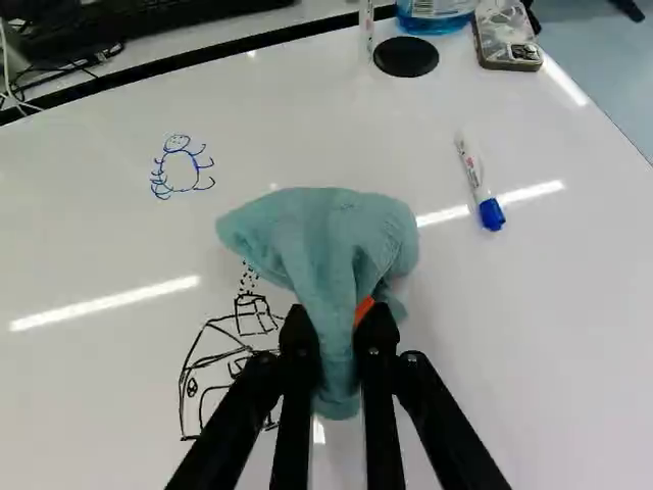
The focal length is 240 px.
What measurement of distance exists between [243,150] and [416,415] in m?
0.305

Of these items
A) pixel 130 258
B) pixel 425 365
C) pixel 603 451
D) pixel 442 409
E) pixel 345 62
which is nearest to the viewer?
pixel 442 409

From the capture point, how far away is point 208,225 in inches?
10.05

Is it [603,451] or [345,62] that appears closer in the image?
[603,451]

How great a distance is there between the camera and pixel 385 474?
79 millimetres

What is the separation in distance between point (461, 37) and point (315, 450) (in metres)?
0.530

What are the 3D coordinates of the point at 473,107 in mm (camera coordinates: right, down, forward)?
(169, -182, 295)

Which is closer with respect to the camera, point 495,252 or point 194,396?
point 194,396

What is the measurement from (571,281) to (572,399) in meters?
0.098

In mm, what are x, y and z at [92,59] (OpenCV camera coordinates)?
(-372, -300, 351)

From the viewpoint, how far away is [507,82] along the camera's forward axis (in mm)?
308

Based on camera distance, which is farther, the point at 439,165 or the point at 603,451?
the point at 439,165

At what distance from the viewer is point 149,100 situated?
1.080 feet

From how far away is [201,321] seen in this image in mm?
220

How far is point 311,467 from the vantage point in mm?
176

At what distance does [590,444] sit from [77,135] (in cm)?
63.1

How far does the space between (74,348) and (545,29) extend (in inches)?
102.46

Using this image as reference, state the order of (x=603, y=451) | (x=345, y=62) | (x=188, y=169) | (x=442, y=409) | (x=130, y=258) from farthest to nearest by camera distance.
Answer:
(x=345, y=62) → (x=188, y=169) → (x=130, y=258) → (x=603, y=451) → (x=442, y=409)

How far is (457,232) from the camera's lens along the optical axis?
0.781 feet

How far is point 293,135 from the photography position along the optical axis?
294 mm

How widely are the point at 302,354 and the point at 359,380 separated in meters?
0.031

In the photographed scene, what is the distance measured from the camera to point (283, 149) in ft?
0.940

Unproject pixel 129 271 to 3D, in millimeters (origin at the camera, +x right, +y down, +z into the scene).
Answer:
(-207, 15, 241)
